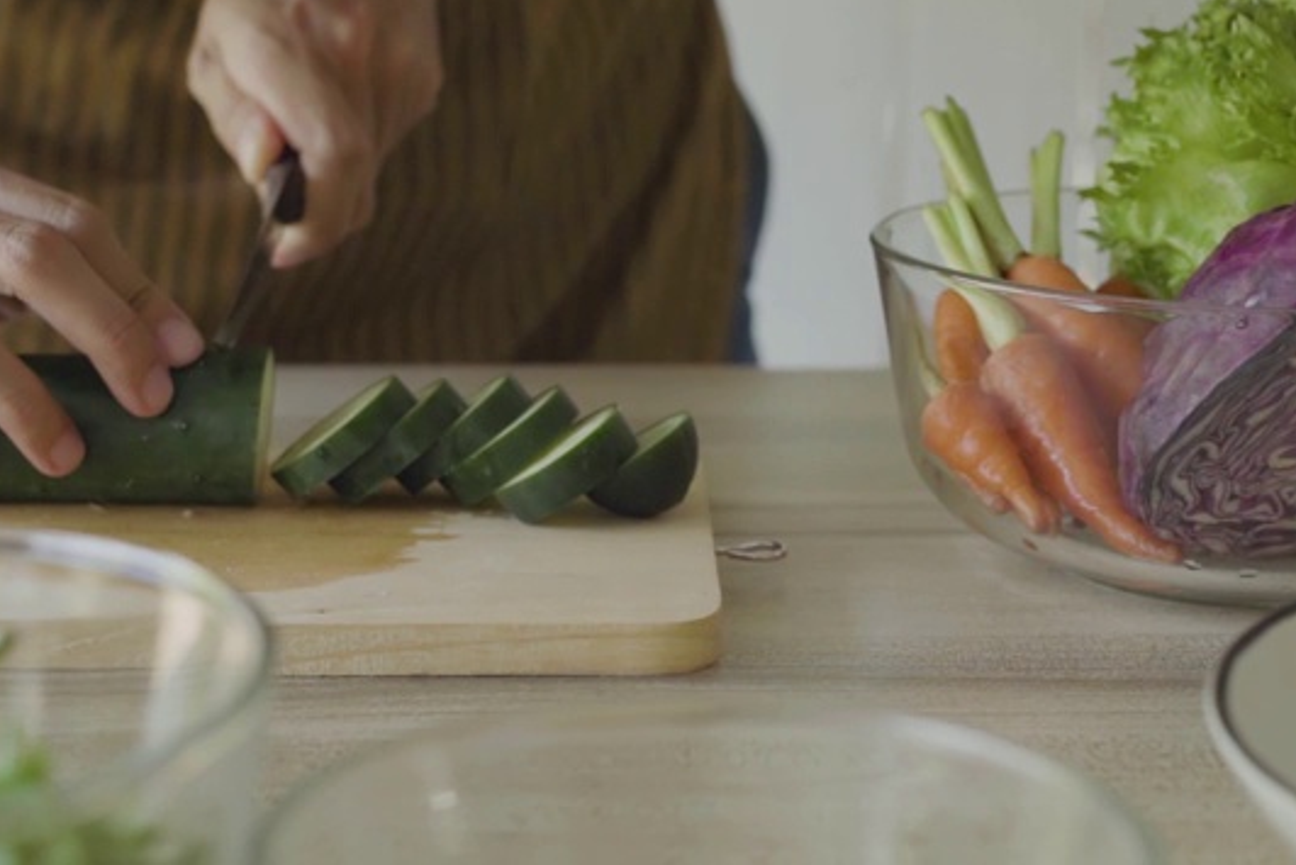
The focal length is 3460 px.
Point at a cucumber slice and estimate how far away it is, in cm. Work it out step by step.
Position in the image: (342, 437)
Edges: (281, 483), (408, 388)
Size in the image = sqrt((408 - 281)^2 + (483 - 388)^2) = 159 px
Actual size ≈ 5.7 cm
Distance = focal length * actual size / size in the image = 3460 * 5.7 / 159 = 124.0 cm
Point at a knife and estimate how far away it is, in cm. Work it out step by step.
Position in the image: (257, 261)
Edges: (227, 347), (295, 154)
Size in the image = sqrt((295 - 227)^2 + (347 - 154)^2) = 205 px
Actual size ≈ 8.3 cm
Distance = focal length * actual size / size in the image = 3460 * 8.3 / 205 = 140.1 cm
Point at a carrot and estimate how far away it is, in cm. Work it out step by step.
Position in the image: (1043, 261)
Edges: (948, 103), (1129, 403)
Size in the image = sqrt((1129 - 948)^2 + (403 - 103)^2) = 350 px
Actual size ≈ 12.1 cm
Distance = focal length * actual size / size in the image = 3460 * 12.1 / 350 = 119.6 cm
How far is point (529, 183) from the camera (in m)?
1.752
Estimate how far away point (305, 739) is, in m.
1.033
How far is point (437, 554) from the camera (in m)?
1.178
